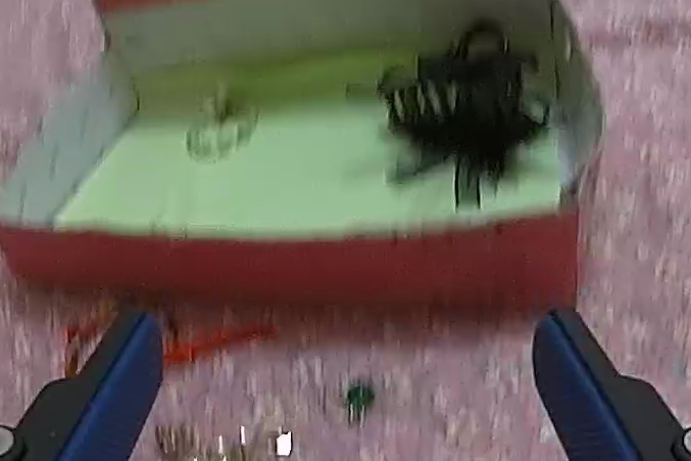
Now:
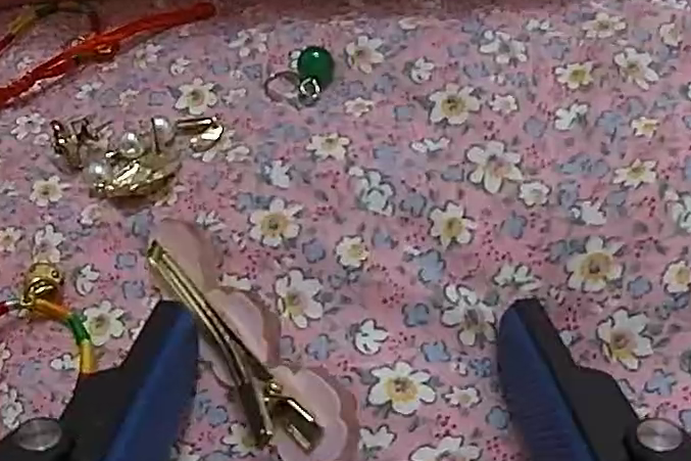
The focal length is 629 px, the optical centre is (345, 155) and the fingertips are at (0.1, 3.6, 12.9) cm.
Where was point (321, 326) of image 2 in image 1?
out of view
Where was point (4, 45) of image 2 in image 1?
[91, 331]
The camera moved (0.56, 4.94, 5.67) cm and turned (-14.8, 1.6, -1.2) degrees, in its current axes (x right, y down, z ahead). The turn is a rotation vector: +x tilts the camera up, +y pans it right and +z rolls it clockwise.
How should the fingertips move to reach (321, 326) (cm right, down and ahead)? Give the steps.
In image 1: out of view, so can't triangulate
Depth by eye ≈ 11.3 cm
Right of the camera = (x − centre x) × depth / focal length = (321 − 345) × 11.3 / 629 = -0.4 cm
Down from the camera = (y − centre y) × depth / focal length = (326 − 155) × 11.3 / 629 = 3.1 cm
Offset = (right, down, depth) − fingertips = (-0.4, 3.1, 11.3) − (0.1, 3.6, 12.9) = (-0.5, -0.5, -1.6) cm
If I closed now, would that point be between the fingertips? yes
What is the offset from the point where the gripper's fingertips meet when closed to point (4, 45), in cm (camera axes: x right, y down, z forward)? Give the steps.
In image 1: (91, 331)
Lens distortion: too large to triangulate
Depth by eye ≈ 21.1 cm
Right of the camera ≈ -12.9 cm
Down from the camera ≈ -4.2 cm
Offset = (right, down, depth) − fingertips = (-12.9, -4.2, 21.1) − (0.1, 3.6, 12.9) = (-13.0, -7.8, 8.2) cm
If I closed now, would that point be between the fingertips? no
